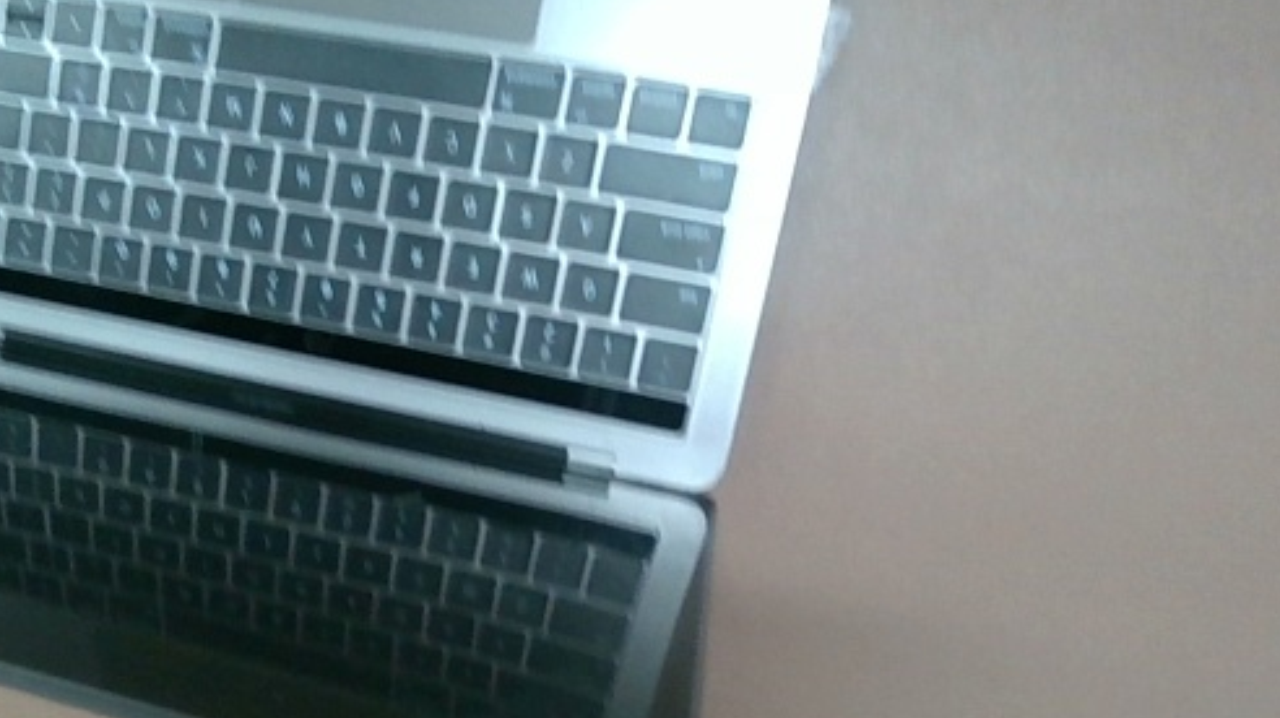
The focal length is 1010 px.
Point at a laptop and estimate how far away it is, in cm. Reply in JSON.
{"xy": [409, 131], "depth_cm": 31.6}
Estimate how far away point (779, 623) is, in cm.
31.8
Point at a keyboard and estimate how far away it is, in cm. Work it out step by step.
Pixel: (495, 222)
Edge pixels: (299, 348), (355, 41)
Size in the image = sqrt((355 - 299)**2 + (348 - 41)**2) = 312 px
True size ~ 9.9 cm
Depth = focal length * true size / size in the image = 1010 * 9.9 / 312 = 32.0 cm
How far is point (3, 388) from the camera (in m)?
0.300
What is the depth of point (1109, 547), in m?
0.298
